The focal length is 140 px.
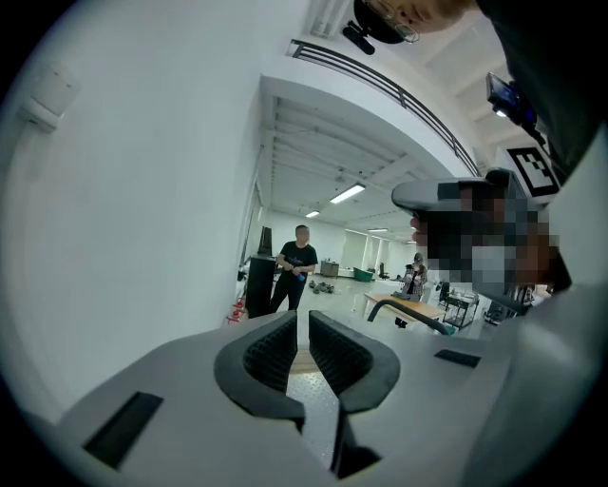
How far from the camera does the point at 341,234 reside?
6.184m

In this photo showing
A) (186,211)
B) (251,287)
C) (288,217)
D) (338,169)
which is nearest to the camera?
(186,211)

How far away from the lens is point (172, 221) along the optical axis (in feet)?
1.469

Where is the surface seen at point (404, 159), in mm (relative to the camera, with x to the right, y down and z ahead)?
(1467, -1221, 1661)

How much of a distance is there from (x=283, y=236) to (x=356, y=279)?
12.787ft

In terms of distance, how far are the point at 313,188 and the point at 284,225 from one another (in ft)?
8.297

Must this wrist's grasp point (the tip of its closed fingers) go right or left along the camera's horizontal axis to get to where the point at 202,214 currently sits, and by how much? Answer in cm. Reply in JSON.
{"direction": "left", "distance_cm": 57.8}

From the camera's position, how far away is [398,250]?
5.681 meters

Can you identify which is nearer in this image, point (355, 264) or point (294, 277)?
point (294, 277)

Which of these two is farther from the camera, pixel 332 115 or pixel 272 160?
pixel 272 160

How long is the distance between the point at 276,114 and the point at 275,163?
1.273 meters

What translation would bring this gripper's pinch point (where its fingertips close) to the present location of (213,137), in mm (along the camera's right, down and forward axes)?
(-475, -599, 457)

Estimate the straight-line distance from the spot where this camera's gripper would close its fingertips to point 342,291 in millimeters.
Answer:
5125

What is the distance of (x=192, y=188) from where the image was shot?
1.775 feet

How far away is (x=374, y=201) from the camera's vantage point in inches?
142.40

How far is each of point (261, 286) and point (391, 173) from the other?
110.94 inches

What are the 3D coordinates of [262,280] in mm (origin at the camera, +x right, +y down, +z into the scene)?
(-665, 605, 2231)

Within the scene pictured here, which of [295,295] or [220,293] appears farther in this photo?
[295,295]

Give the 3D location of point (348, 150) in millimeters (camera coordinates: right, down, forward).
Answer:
(684, -1420, 1929)

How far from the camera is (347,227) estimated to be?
20.001 feet

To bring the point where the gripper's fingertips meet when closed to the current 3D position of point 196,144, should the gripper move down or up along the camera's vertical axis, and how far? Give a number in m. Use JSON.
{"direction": "up", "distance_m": 0.478}

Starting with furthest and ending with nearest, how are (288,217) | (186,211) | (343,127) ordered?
(288,217) → (343,127) → (186,211)

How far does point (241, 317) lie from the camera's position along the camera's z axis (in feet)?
4.708

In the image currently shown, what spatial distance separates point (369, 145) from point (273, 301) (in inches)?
106.53

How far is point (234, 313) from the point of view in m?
1.435

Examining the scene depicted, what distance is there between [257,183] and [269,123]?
1720 millimetres

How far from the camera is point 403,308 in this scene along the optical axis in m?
0.658
